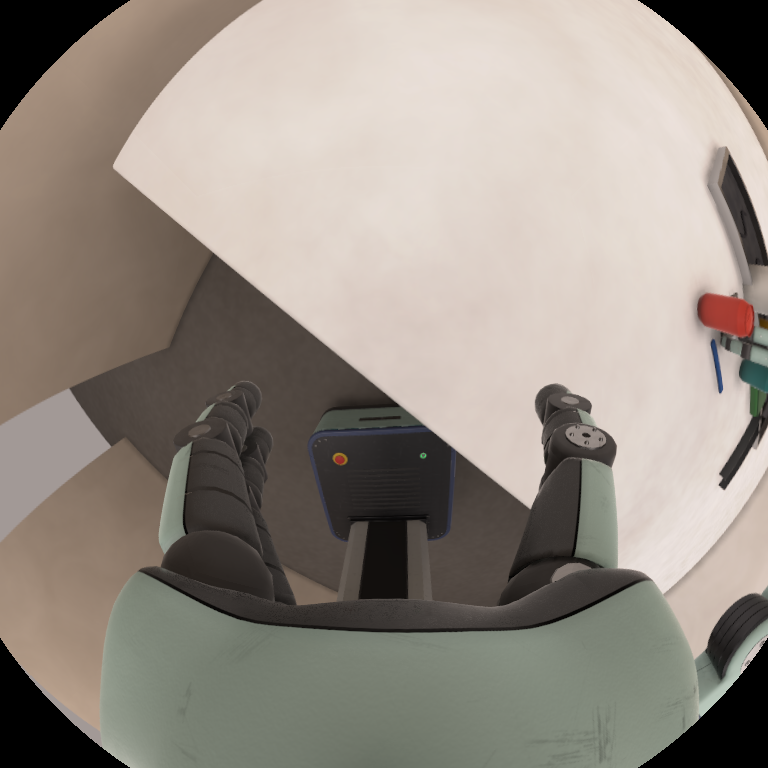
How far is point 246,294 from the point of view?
0.968m

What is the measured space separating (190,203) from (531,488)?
0.553 metres

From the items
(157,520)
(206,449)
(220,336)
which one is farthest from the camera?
(157,520)

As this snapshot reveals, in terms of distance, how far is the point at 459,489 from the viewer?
3.982 ft

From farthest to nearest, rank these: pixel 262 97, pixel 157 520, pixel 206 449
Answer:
pixel 157 520 > pixel 262 97 > pixel 206 449

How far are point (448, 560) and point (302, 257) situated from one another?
1725 millimetres

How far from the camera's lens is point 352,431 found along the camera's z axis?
0.844 metres

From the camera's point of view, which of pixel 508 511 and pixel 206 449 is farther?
pixel 508 511

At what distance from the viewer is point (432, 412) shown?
11.21 inches

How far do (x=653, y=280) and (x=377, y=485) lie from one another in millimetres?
915

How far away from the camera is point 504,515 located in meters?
1.268

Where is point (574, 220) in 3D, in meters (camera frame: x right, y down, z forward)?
(0.200, -0.172, 0.208)

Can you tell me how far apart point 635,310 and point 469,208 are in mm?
238

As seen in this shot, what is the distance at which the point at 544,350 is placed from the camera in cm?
25.6

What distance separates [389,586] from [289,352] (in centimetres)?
89.7

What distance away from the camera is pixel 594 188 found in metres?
0.190

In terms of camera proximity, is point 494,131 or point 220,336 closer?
point 494,131

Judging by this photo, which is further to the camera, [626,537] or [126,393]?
[126,393]

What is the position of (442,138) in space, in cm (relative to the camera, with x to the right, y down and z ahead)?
(5.7, -24.0, 19.2)

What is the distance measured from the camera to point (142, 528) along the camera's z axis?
3.248ft

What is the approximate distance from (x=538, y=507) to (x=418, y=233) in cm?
23.8

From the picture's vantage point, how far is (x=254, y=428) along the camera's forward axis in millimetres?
158

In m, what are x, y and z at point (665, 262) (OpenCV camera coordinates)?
(0.370, -0.160, 0.203)
